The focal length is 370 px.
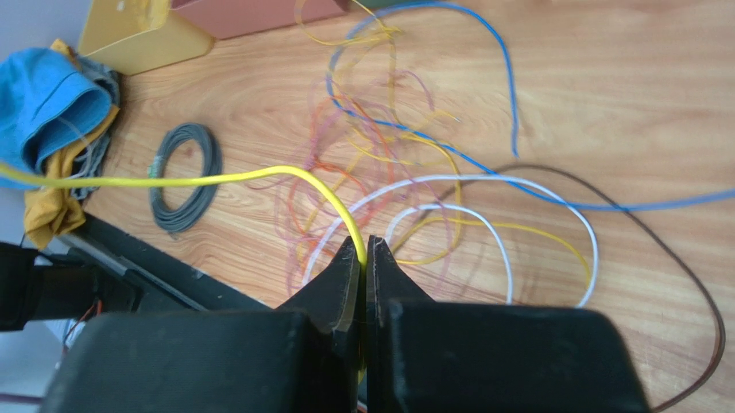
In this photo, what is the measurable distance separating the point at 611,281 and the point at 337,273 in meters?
0.165

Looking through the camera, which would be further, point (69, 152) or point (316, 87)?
point (69, 152)

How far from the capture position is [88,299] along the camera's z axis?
16.93 inches

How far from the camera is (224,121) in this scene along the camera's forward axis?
1.306 feet

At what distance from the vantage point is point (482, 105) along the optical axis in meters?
0.248

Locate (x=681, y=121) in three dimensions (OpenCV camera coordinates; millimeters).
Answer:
(164, -43, 189)

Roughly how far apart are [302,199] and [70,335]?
1.314 ft

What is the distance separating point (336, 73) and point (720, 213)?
0.272 metres

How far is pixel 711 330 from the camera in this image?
6.62 inches

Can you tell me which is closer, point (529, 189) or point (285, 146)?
point (529, 189)

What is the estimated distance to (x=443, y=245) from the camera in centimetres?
24.3

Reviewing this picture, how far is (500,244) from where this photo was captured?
0.207 meters

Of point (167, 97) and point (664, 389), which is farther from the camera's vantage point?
point (167, 97)

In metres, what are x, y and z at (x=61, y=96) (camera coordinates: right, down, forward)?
(-0.381, -0.137, 0.462)

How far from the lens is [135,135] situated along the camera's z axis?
19.74 inches

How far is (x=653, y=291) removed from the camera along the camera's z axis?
18.1cm

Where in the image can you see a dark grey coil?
(184, 176)

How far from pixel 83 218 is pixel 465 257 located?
22.59 inches
